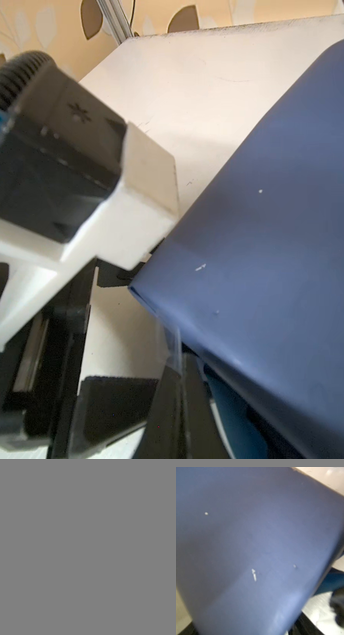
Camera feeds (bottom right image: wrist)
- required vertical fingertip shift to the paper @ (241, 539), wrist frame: 0.068 meters up
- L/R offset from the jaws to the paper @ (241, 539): 0.006 meters left
